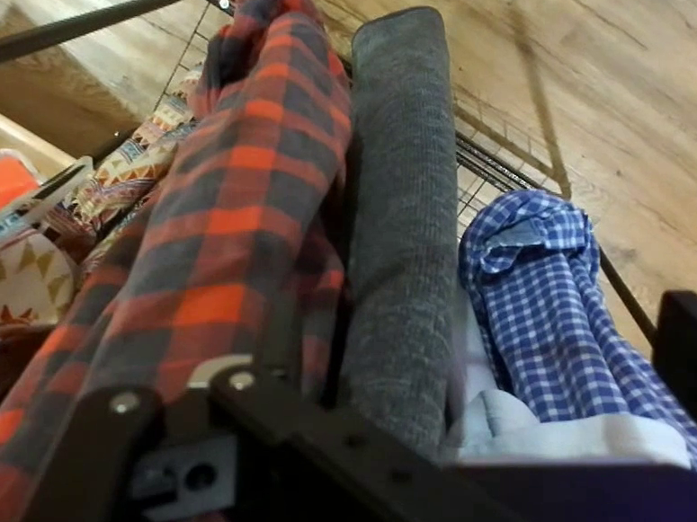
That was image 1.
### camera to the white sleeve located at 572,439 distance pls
27.3 cm

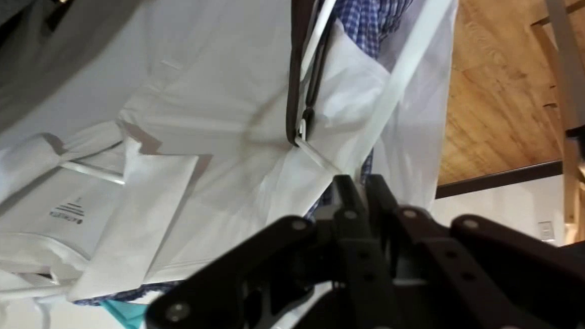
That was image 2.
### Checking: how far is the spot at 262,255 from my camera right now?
10.6 cm

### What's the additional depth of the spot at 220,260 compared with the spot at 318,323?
2.0 cm

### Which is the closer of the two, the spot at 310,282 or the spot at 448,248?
the spot at 448,248

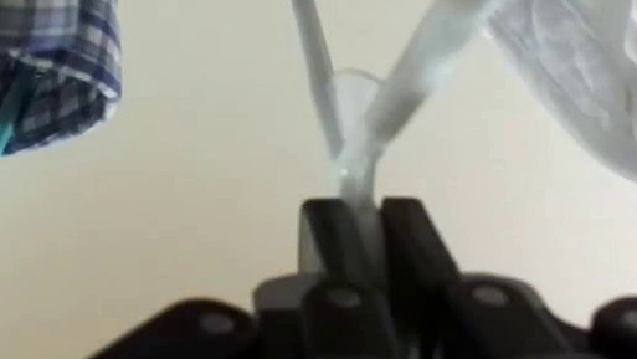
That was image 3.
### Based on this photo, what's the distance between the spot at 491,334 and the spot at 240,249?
181.2 cm

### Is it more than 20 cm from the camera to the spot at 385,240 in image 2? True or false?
false

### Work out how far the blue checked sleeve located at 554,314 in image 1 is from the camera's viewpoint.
40.5 cm

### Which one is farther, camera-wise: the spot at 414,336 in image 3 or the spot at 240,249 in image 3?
the spot at 240,249 in image 3

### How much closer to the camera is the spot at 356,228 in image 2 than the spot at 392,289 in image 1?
13.9 cm

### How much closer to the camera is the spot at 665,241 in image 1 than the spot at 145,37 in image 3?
46.1 cm

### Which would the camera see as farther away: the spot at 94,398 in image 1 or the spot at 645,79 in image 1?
the spot at 645,79 in image 1

